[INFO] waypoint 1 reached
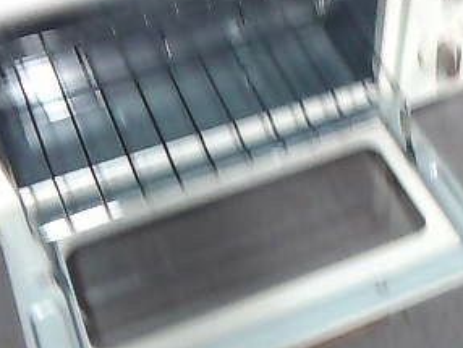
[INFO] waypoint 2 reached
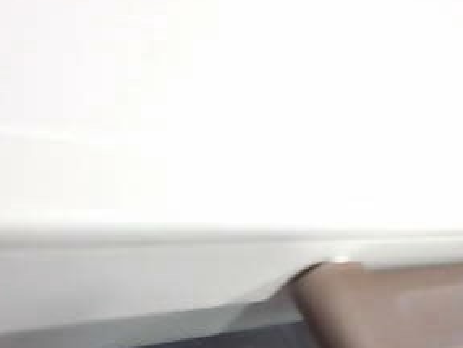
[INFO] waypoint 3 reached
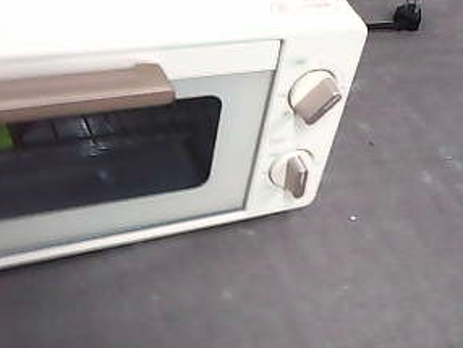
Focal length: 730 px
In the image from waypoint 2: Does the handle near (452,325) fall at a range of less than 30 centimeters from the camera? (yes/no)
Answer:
Yes.
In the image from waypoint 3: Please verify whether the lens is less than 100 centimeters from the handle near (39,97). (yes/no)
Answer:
Yes.
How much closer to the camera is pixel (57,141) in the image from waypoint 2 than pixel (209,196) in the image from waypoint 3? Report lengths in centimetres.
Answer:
46.1 centimeters.
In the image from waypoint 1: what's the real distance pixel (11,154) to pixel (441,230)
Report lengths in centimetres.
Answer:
29.1 centimeters.
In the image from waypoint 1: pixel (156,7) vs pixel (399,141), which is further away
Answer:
Pixel (156,7).
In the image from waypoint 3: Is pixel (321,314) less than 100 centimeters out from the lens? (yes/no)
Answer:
Yes.
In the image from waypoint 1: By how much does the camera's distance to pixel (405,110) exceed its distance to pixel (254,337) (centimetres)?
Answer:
10.3 centimeters.
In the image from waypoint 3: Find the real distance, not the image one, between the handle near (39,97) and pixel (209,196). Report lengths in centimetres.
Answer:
18.5 centimeters.
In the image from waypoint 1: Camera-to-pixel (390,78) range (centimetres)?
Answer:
52.6 centimeters.
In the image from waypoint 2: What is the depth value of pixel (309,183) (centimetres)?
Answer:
13.9 centimeters.
